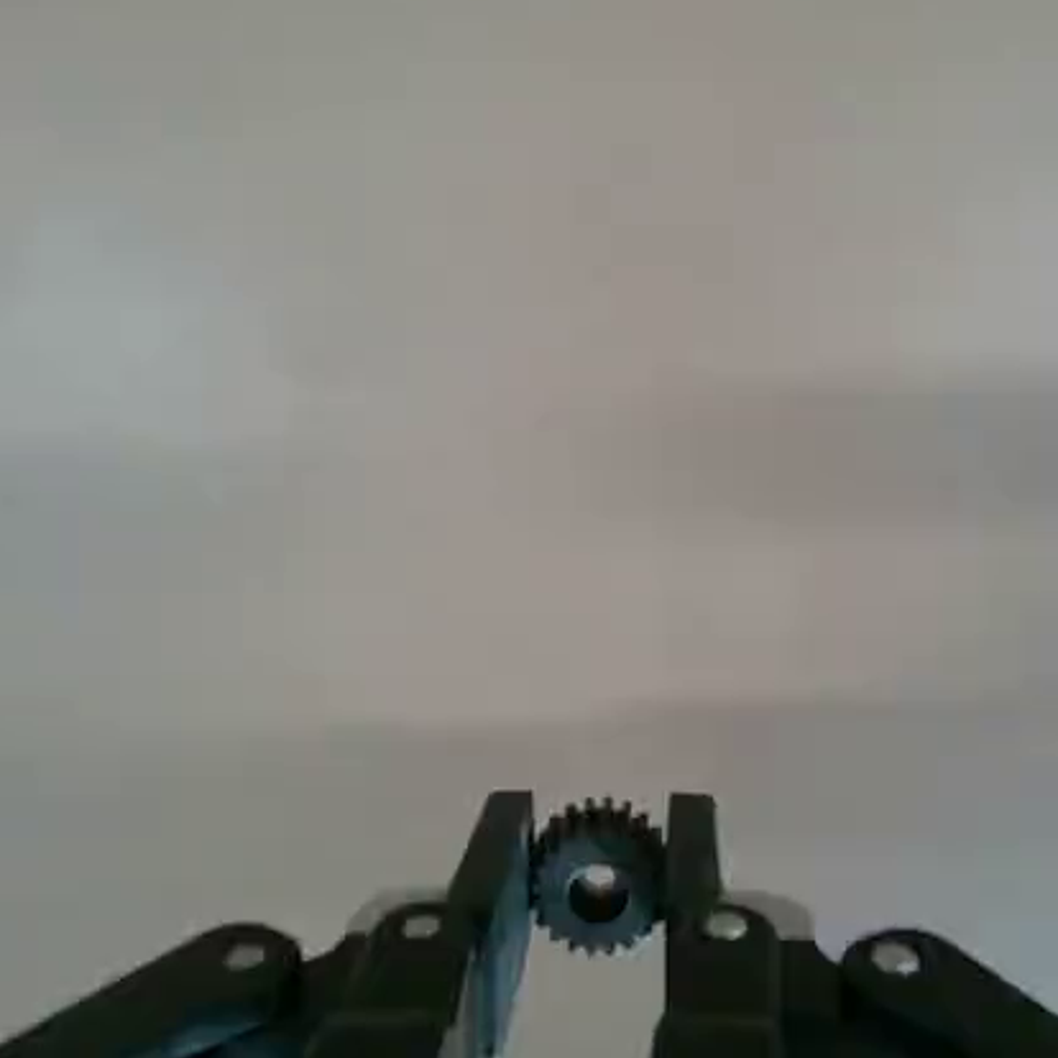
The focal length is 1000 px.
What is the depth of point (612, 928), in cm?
14.4
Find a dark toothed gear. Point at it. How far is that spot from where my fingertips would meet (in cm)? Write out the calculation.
Where the fingertips would meet: at (603, 847), depth ≈ 15.6 cm
Dark toothed gear: at (596, 854), depth ≈ 14.5 cm
Ahead = object depth - fingertip depth = 14.5 - 15.6 = -1.1 cm
Right of the fingertips ≈ 0.0 cm
Down from the fingertips ≈ -0.2 cm
Distance = √(ahead² + right² + down²) = √((-1.1)² + 0.0² + (-0.2)²) = 1.1 cm
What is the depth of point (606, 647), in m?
0.220
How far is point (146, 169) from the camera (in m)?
0.204
